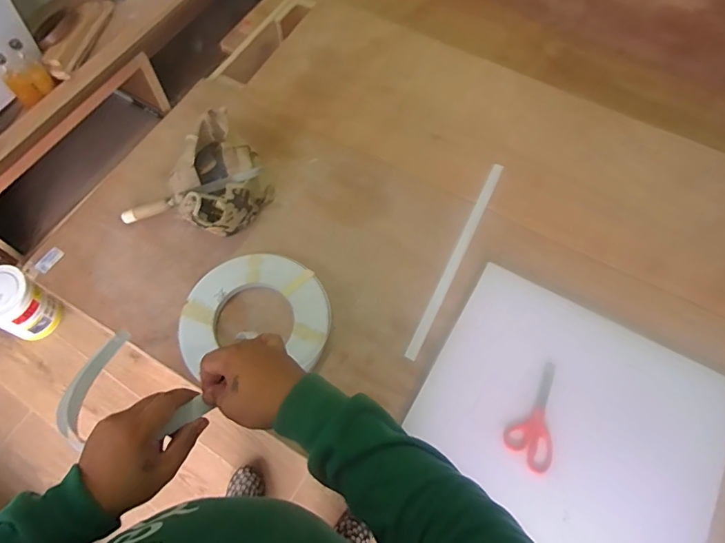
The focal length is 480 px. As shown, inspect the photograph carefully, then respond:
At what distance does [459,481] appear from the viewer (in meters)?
0.394

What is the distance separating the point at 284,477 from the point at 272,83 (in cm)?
103.6

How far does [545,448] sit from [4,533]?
712mm

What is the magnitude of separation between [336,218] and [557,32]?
3.880 feet

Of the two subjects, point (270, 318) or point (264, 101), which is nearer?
point (270, 318)

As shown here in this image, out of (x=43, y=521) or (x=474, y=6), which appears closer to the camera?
(x=43, y=521)

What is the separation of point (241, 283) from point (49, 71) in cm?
101.5

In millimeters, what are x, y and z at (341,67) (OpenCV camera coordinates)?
(-55, -507, 1190)

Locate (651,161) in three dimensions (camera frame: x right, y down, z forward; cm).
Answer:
(60.7, -23.2, 104.3)

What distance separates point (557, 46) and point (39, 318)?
189.7 centimetres

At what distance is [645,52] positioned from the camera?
62.70 inches

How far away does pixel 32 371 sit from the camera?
4.683 ft

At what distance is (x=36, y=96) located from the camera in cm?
138.1

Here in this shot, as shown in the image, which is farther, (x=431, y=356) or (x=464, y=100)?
(x=464, y=100)

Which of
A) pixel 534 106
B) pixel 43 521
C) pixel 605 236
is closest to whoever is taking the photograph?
pixel 43 521

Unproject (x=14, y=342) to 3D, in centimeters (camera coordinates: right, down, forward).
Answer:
(-111.7, 22.9, 148.3)

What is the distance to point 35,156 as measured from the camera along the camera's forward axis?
4.515 feet

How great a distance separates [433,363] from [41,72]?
137.7 cm

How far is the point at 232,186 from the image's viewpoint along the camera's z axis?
2.925 feet

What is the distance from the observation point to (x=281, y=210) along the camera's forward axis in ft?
3.235

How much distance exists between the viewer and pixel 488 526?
1.207 ft

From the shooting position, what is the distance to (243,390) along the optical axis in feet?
1.412

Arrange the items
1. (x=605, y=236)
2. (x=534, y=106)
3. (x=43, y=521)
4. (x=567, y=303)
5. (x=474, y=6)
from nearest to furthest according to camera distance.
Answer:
(x=43, y=521) < (x=567, y=303) < (x=605, y=236) < (x=534, y=106) < (x=474, y=6)
